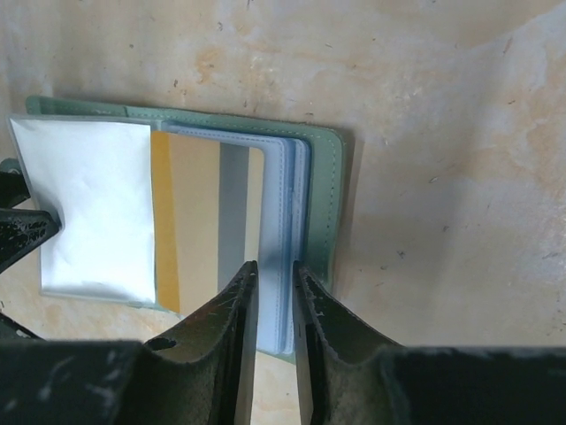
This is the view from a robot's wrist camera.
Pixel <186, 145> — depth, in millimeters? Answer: 154 mm
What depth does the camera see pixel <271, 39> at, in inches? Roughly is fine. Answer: 5 in
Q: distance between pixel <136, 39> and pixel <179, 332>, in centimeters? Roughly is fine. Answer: 14 cm
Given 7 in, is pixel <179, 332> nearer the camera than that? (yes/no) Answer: yes
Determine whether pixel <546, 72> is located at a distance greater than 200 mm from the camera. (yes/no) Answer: no
